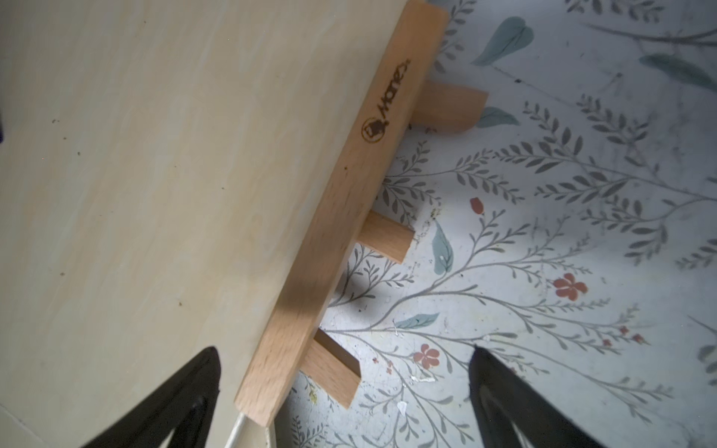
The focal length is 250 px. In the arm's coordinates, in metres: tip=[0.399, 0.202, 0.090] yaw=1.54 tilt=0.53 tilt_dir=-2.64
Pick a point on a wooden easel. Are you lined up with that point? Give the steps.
Wooden easel: pixel (404, 100)
Spot straight below the gripper: (381, 298)
Offset right in the image ≈ 0.018 m
Offset up in the image ≈ 0.098 m
Image right, in the arm's axes = (cos(yaw), sin(yaw)) = (cos(1.54), sin(1.54)) = (0.031, 1.000)
Image up, in the arm's axes = (-sin(yaw), cos(yaw)) = (-1.000, 0.031)
Move = offset right × image right + offset up × image up = 0.018 × (0.031, 1.000) + 0.098 × (-1.000, 0.031) = (-0.097, 0.021) m
Goal = tip + move = (0.399, 0.202) + (-0.097, 0.021) = (0.302, 0.223) m
Length of the move = √((-0.097)² + 0.021²) = 0.099 m
Lined up (within 0.02 m)? 0.099 ≥ 0.02, so no
